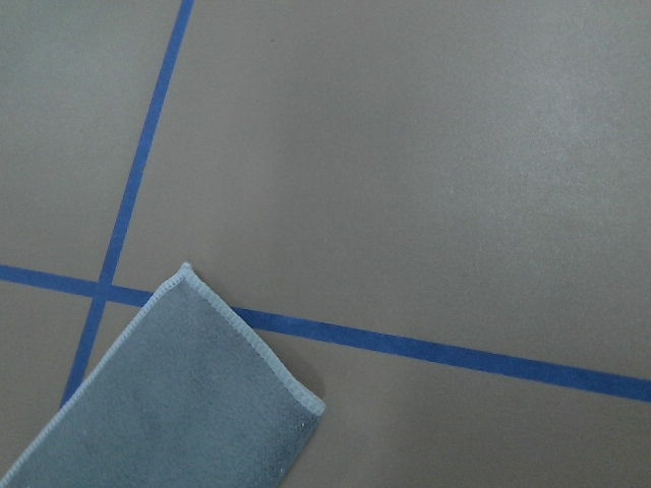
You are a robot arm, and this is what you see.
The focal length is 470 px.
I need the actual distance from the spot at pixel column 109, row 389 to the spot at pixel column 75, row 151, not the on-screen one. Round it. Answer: 17cm
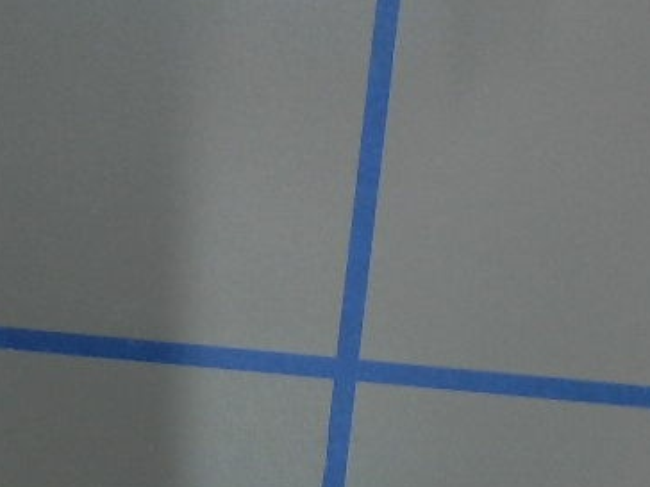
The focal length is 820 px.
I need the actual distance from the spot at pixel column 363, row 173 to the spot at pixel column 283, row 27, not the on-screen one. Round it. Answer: 7cm
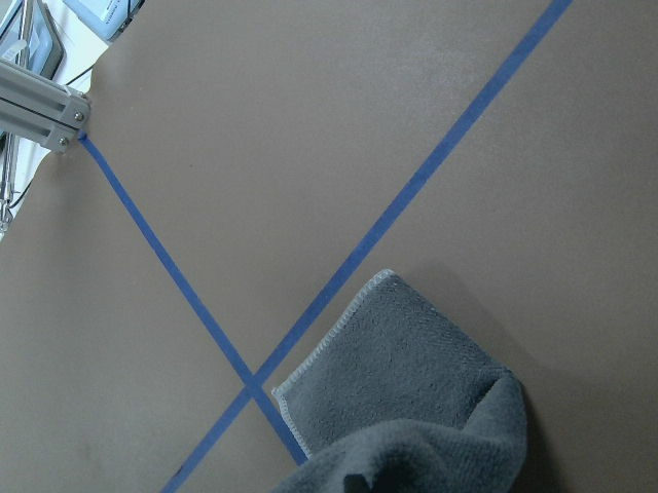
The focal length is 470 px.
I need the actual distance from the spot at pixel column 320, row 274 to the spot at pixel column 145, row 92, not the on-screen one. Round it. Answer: 29cm
